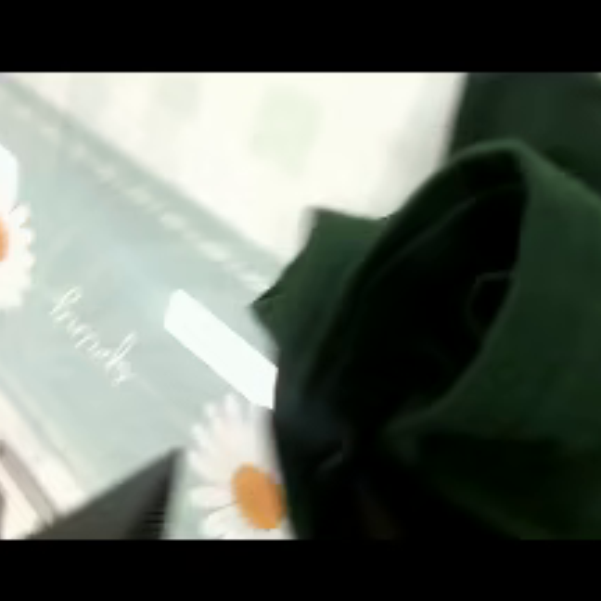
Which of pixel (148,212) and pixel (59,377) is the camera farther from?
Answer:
Pixel (59,377).
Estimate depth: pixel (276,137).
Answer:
Approx. 0.305 meters.
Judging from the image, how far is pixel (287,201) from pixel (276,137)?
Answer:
Approx. 0.030 meters.
